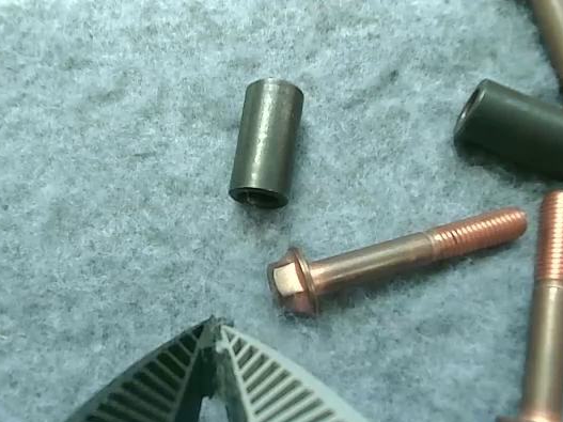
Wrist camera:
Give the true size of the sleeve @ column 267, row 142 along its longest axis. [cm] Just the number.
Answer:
3.7
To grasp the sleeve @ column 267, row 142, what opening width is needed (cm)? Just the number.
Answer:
1.7
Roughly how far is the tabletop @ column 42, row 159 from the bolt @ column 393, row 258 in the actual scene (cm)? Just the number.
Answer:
11.2
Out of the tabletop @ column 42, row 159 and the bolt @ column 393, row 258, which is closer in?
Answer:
bolt
